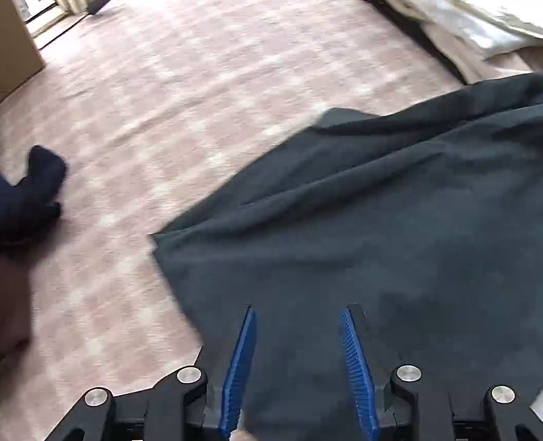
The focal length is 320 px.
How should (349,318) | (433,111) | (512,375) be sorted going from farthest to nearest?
(433,111) → (512,375) → (349,318)

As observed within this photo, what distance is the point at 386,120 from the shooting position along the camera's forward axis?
21.1 centimetres

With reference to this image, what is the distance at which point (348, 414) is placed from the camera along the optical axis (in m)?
0.148

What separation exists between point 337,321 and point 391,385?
101 millimetres

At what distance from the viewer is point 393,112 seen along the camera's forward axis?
0.777 feet

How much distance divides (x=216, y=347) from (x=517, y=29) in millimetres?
387

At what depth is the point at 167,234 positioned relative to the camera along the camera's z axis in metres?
0.199

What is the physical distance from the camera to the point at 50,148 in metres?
0.247

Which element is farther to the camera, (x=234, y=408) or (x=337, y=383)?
(x=337, y=383)

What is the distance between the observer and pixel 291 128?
9.20 inches

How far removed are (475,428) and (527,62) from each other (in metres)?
0.363

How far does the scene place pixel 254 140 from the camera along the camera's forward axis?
0.232 meters

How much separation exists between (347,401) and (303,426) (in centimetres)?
2.9

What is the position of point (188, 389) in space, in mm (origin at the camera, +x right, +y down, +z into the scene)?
(-22, 42, 70)

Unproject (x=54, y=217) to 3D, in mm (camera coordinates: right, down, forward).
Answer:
(-176, -4, 214)

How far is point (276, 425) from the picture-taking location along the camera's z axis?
0.151 metres

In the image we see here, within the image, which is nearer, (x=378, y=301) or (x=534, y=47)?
(x=378, y=301)
